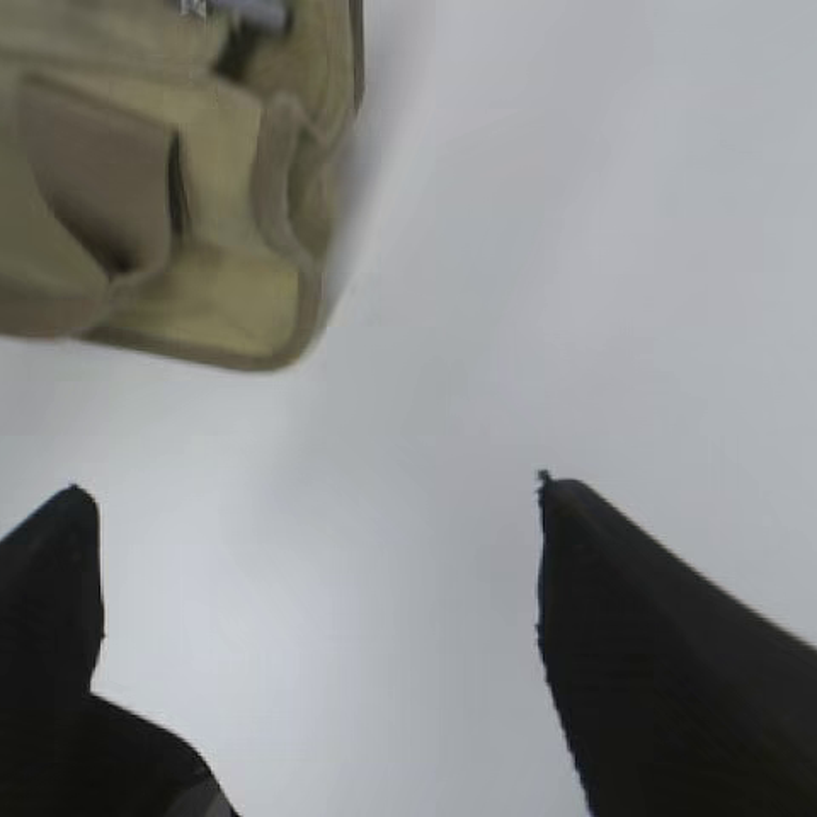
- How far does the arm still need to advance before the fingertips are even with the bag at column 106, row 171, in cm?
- Close to 16.4 centimeters.
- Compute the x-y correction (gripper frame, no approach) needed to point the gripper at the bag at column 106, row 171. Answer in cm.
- Shift 6.3 centimeters left and 2.4 centimeters up.
